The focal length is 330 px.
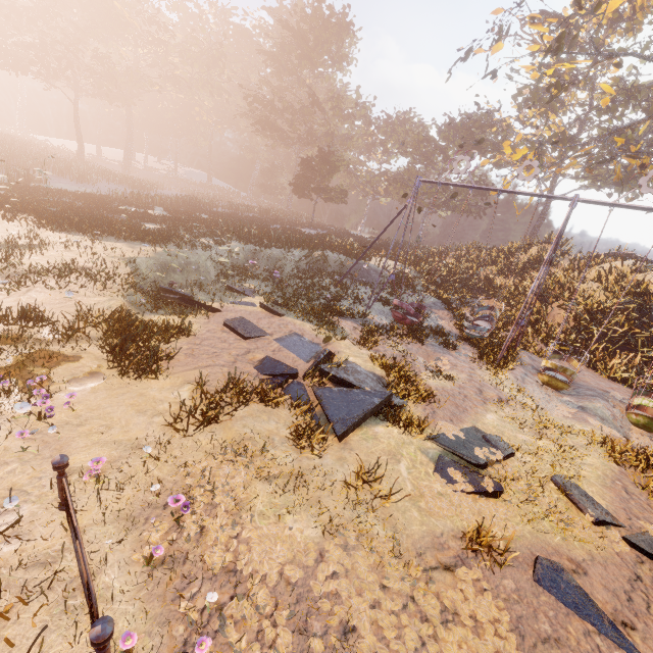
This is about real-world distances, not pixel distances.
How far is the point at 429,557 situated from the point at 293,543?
80.1 inches

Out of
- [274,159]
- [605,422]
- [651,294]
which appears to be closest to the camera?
[605,422]

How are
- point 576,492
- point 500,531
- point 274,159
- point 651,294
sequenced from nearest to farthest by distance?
point 500,531, point 576,492, point 651,294, point 274,159

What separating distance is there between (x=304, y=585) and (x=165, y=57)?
203ft

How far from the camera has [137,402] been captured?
5.95m

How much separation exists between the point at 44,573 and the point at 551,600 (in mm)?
6097

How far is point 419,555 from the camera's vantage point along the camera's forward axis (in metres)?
4.62

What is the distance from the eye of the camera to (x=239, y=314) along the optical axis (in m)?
11.8

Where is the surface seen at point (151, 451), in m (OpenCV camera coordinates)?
(-2.68, 1.91, 5.00)

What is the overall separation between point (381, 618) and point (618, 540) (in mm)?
4886

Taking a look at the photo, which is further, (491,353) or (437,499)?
(491,353)

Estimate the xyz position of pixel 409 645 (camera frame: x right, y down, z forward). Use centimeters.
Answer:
(86, 331, 339)

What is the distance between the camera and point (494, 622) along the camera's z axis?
4023mm

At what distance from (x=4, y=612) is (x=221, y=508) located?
204cm

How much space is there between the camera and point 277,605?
130 inches

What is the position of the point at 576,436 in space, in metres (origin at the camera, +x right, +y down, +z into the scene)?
(6.54, 2.86, 8.52)

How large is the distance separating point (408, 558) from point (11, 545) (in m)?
4.70

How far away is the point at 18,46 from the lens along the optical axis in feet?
114

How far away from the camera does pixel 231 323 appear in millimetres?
10680

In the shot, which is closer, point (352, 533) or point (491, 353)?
point (352, 533)

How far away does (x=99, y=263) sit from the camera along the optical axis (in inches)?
444

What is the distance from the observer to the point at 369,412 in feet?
23.1
